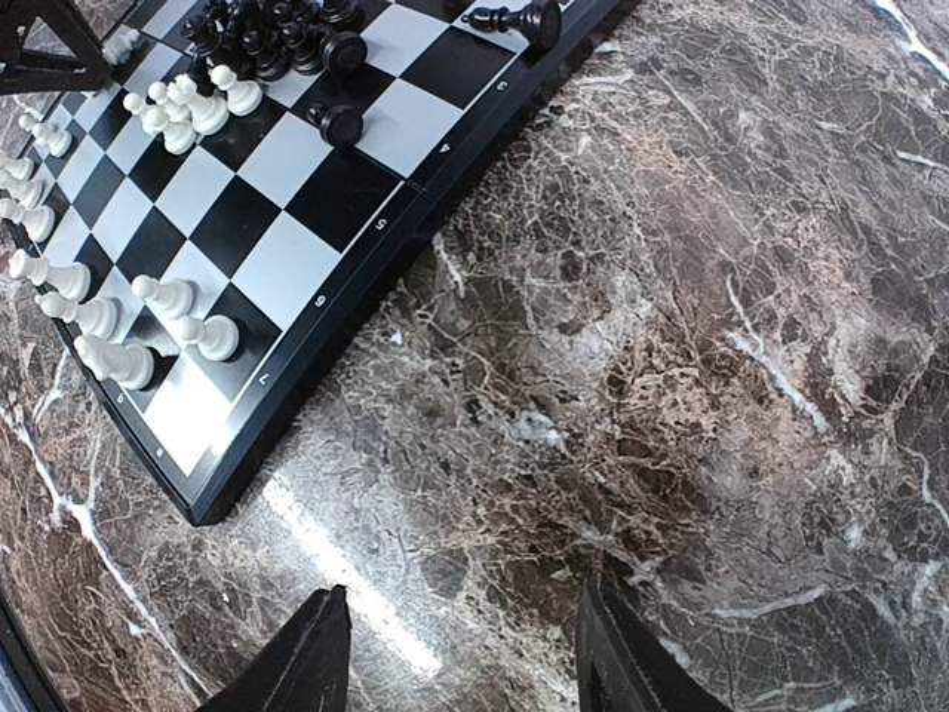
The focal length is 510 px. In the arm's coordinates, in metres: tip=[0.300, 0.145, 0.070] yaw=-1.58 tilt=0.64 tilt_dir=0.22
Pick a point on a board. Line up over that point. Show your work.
Board: at (291, 230)
Going straight down, the gripper lands at: (496, 553)
Gap right in the picture ≈ -0.067 m
Gap up in the picture ≈ 0.107 m
Picture right, in the arm's axes = (cos(yaw), sin(yaw)) = (cos(-1.58), sin(-1.58)) = (-0.009, -1.000)
Picture up, in the arm's axes = (-sin(yaw), cos(yaw)) = (1.000, -0.009)
Move = gap right × picture right + gap up × picture up = -0.067 × (-0.009, -1.000) + 0.107 × (1.000, -0.009) = (0.108, 0.066) m
Goal = tip + move = (0.300, 0.145) + (0.108, 0.066) = (0.408, 0.211) m
Length of the move = √(0.108² + 0.066²) = 0.127 m
Lined up to begin with (within 0.02 m)? 0.127 ≥ 0.02, so no
